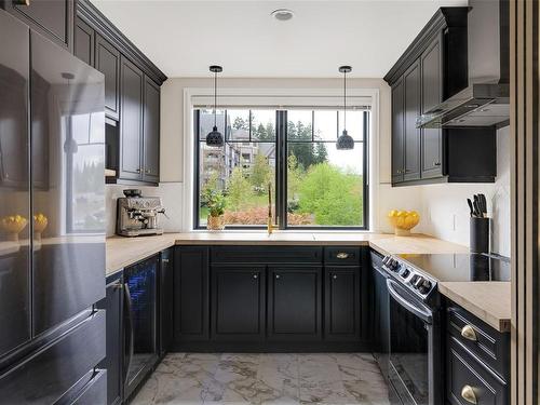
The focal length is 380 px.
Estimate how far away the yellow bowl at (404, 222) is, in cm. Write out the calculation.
Edge pixels: (388, 218), (420, 218)
True size ≈ 28.7 cm
Size in the image = 420 - 388 = 32 px
Distance = focal length · true size / size in the image = 380 · 28.7 / 32 = 340.8 cm
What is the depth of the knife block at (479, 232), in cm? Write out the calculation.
Edge pixels: (480, 217), (479, 253)
True size ≈ 23.3 cm
Size in the image = √((480 - 479)² + (253 - 217)²) = 36 px
Distance = focal length · true size / size in the image = 380 · 23.3 / 36 = 245.9 cm
